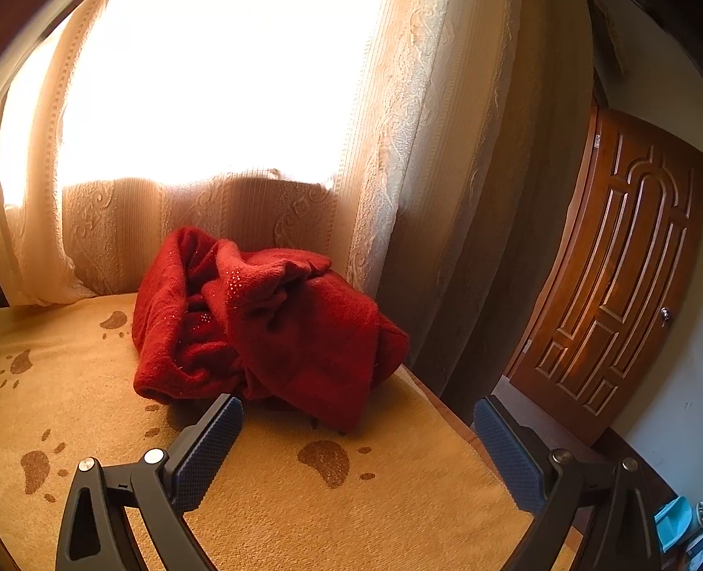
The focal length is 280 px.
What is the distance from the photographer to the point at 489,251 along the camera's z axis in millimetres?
554

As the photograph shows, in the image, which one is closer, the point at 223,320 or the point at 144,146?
the point at 223,320

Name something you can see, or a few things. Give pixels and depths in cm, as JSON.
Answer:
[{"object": "blanket", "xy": [307, 517], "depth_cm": 13.2}, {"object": "red garment", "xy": [261, 320], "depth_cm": 17.8}]

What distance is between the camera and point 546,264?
66.3cm

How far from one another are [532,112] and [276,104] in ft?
1.691

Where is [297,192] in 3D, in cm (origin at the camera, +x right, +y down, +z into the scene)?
(-8.4, -14.5, 41.6)

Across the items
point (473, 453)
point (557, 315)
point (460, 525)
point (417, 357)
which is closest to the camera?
point (460, 525)

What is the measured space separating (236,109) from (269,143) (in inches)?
2.92

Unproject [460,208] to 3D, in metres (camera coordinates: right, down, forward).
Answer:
(0.195, -0.143, 0.470)

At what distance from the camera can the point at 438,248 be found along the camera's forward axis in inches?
19.69

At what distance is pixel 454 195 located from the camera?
0.464 metres

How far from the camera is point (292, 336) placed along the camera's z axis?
7.90 inches

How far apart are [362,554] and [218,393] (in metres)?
0.151

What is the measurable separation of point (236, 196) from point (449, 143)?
36.3 cm

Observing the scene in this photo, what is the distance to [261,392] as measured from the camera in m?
0.189

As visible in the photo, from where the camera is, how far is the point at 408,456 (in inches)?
7.65

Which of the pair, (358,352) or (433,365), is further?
(433,365)

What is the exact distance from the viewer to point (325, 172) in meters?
0.420
